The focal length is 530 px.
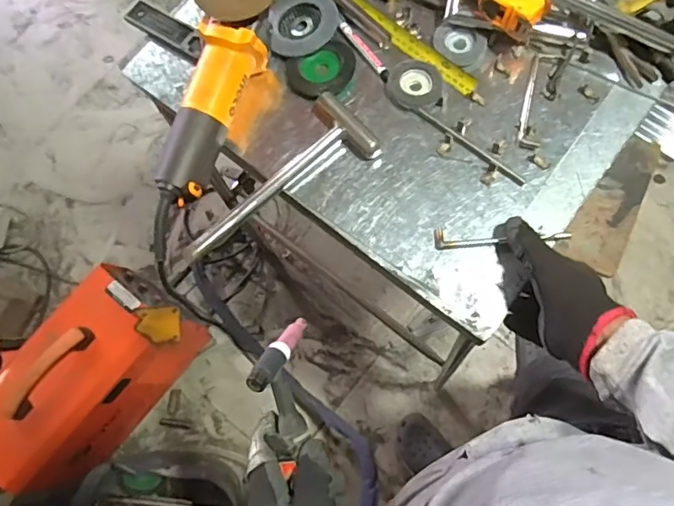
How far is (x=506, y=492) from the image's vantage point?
1.104 ft

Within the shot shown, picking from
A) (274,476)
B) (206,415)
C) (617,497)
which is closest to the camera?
(617,497)

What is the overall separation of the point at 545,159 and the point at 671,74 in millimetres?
186

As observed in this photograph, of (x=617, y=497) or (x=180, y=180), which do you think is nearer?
(x=617, y=497)

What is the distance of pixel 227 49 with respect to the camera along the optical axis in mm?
595

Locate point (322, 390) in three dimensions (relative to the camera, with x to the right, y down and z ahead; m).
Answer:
(-0.036, 0.369, 1.427)

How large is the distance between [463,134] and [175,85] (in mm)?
358

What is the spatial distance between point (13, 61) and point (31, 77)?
0.108 meters

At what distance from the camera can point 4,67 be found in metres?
1.868

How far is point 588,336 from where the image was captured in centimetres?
43.4

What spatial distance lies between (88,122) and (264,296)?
821mm

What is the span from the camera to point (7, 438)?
1.104 meters

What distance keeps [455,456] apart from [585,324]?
0.584 feet

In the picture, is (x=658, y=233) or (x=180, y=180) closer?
(x=180, y=180)

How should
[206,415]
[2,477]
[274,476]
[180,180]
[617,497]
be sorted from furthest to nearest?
[206,415], [2,477], [180,180], [274,476], [617,497]

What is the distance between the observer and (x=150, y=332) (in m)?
1.112

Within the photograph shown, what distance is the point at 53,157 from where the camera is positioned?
5.698 feet

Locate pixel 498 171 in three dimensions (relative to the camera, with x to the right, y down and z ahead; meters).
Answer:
(0.182, -0.092, 0.583)

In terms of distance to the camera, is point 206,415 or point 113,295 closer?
point 113,295

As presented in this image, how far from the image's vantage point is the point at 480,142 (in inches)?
23.40

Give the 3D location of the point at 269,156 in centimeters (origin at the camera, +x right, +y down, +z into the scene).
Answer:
(-7.9, -11.4, 63.1)

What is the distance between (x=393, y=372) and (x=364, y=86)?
3.089 feet

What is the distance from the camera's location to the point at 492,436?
49.5 centimetres
